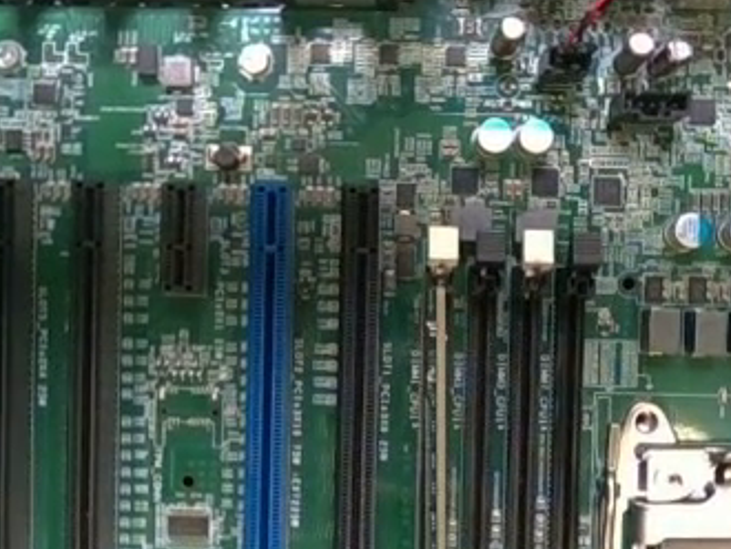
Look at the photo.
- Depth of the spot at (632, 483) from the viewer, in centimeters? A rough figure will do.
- 20 cm
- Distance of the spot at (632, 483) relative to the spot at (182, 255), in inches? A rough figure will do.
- 5 in
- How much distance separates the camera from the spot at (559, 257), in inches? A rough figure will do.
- 8 in
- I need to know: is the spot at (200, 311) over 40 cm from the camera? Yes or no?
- no
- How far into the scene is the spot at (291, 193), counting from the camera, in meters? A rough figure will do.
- 0.20 m
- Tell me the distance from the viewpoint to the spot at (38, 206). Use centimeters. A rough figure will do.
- 21 cm
